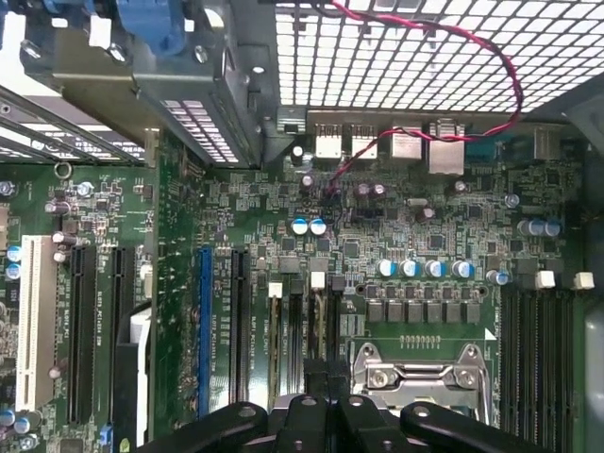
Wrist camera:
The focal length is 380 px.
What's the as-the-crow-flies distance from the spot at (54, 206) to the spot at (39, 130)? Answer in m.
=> About 0.055 m.
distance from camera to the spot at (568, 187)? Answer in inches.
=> About 8.1 in.
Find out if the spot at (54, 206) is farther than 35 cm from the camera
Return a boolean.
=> False
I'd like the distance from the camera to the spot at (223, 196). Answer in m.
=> About 0.200 m.
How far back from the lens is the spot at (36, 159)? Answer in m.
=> About 0.190 m.
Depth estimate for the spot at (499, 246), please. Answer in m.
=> About 0.202 m.
